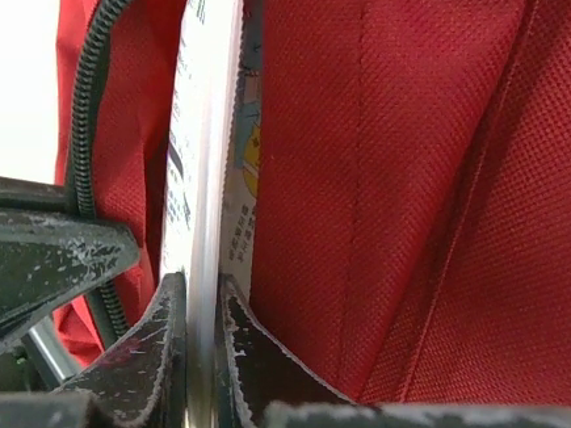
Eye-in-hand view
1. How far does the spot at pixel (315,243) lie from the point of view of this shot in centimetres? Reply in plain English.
12.4 centimetres from the camera.
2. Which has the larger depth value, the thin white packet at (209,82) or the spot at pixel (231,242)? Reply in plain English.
The spot at pixel (231,242) is the farther one.
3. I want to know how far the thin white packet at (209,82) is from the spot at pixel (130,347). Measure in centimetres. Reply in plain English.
Roughly 4.9 centimetres.
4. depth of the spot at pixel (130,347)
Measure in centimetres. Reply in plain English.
It's about 9.2 centimetres away.
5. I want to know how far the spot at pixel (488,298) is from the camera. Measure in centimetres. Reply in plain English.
12.4 centimetres or so.
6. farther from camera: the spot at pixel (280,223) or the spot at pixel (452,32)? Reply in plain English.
The spot at pixel (280,223) is further away.
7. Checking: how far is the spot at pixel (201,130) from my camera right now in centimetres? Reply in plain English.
Its depth is about 10.5 centimetres.
